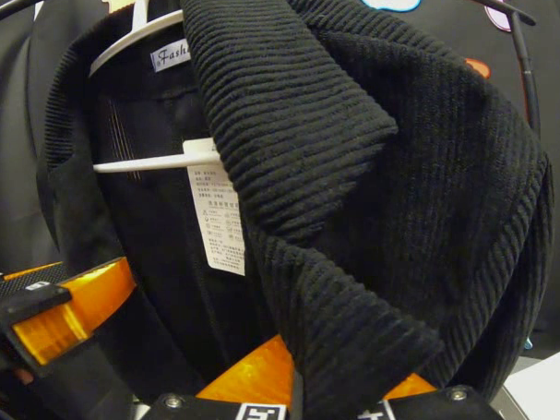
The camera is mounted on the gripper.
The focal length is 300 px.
Depth estimate for the surface at [217, 167], please.
A) 143.0 cm
B) 33.7 cm
C) 16.4 cm
D) 69.4 cm
=> C)
How far is it from the surface at [82, 97] over to the surface at [550, 254]?
A) 14.5 cm
B) 6.6 cm
C) 31.9 cm
=> C)
Not the pixel distance, the real one: how far is the surface at [441, 182] from the surface at [478, 346]?
A) 26.9 cm
B) 16.6 cm
C) 10.3 cm
=> C)
Tell me whether the surface at [478, 346] is closer to the camera than the surface at [143, 54].
A) No
B) Yes
=> B)
How far is the surface at [493, 362] located from the surface at [143, 54]?
A) 8.6 cm
B) 16.3 cm
C) 57.5 cm
D) 30.6 cm
=> D)
Which one is closer to the lens, the surface at [493, 362] or the surface at [82, 97], in this image?
A) the surface at [82, 97]
B) the surface at [493, 362]
=> B)
Tell me the distance from the viewpoint to the surface at [441, 182].
A) 5.5 cm
B) 18.0 cm
C) 9.9 cm
D) 32.7 cm
=> C)
Check: the surface at [550, 254] nearer than 6 cm to camera?
A) Yes
B) No
=> B)
